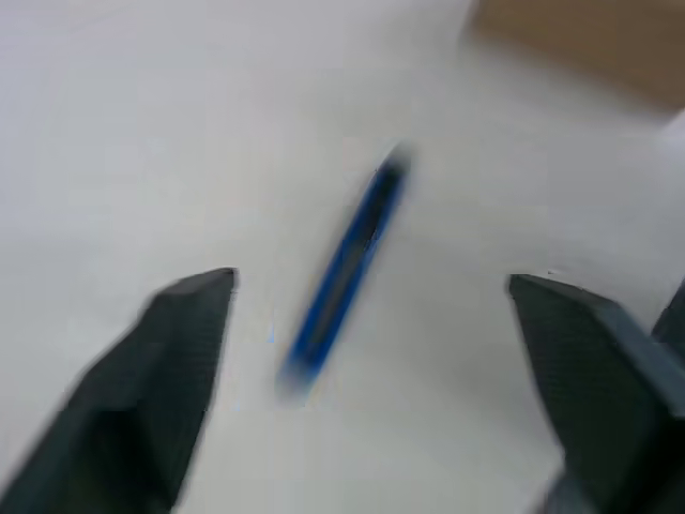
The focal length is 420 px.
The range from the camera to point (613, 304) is 7 cm.
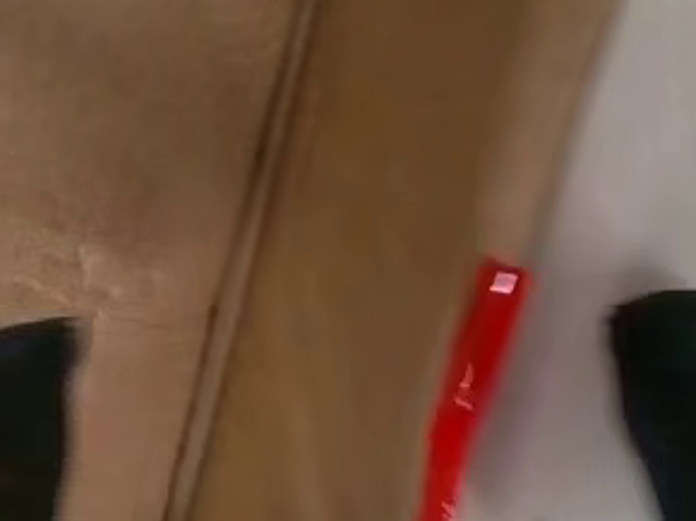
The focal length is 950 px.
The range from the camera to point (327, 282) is 12 cm.
